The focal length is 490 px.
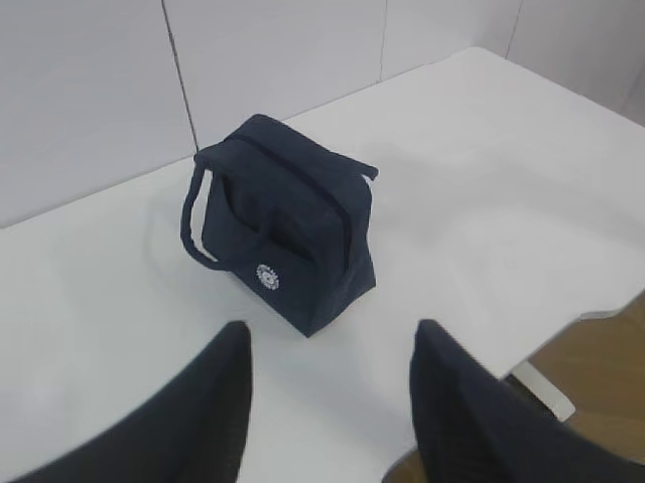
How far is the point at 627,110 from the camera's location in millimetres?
1824

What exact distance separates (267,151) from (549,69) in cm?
106.4

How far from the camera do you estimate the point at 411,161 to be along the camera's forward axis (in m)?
0.803

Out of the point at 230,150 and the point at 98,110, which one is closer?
the point at 230,150

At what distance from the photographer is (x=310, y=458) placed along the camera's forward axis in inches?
19.14

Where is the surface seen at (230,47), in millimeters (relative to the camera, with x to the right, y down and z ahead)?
(-136, -263, 736)

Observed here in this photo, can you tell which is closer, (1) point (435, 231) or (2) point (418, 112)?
(1) point (435, 231)

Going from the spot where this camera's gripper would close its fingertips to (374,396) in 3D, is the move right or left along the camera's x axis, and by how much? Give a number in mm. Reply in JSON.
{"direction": "right", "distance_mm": 53}

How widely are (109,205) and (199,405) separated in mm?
719

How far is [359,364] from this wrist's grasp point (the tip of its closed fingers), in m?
0.453

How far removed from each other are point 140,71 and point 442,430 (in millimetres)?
692

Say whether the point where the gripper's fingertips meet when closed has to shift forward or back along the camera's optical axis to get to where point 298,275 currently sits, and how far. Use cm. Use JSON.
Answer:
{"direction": "forward", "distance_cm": 40.3}

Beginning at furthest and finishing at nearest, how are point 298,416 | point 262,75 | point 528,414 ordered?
point 262,75 > point 298,416 > point 528,414

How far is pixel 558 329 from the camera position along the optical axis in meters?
0.586

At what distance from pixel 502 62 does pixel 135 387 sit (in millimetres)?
904

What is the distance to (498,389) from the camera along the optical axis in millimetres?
86

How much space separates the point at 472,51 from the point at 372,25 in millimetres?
294

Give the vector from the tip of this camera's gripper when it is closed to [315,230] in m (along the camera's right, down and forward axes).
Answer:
(-0.008, -0.027, 0.351)

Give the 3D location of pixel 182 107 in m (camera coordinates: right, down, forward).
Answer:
(-0.211, -0.180, 0.753)

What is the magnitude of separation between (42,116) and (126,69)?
121 mm

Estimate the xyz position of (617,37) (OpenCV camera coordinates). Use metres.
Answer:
(0.836, -0.534, 1.417)

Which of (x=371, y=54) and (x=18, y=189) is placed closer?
(x=18, y=189)

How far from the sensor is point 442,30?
0.980 m

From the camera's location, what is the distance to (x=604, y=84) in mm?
1558

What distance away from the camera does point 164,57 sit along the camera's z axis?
0.687 m

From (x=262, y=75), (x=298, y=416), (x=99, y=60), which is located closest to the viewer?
(x=298, y=416)

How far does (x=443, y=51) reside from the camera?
1.022 meters
